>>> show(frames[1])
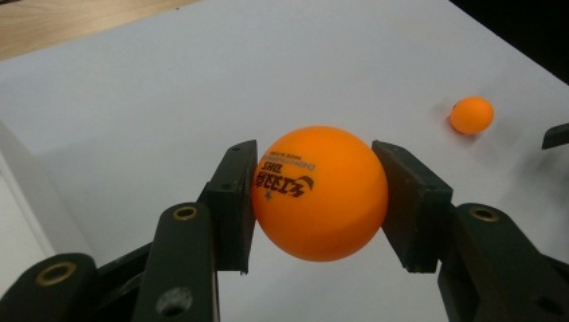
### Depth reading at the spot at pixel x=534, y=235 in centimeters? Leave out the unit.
28.3

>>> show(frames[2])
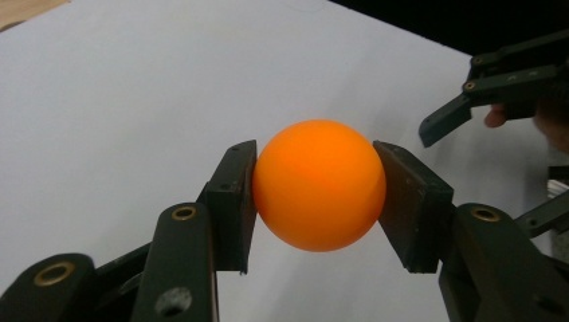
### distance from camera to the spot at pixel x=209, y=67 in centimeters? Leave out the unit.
27.7

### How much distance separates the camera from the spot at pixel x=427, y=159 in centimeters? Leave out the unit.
25.0

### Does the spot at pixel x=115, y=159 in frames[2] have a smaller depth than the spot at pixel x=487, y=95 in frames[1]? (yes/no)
Yes

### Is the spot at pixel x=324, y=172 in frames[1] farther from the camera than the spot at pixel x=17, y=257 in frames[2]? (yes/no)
No

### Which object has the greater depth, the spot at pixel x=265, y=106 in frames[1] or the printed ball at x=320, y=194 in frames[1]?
spot at pixel x=265, y=106 in frames[1]

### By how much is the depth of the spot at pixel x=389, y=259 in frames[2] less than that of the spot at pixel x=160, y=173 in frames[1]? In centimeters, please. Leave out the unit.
3.7

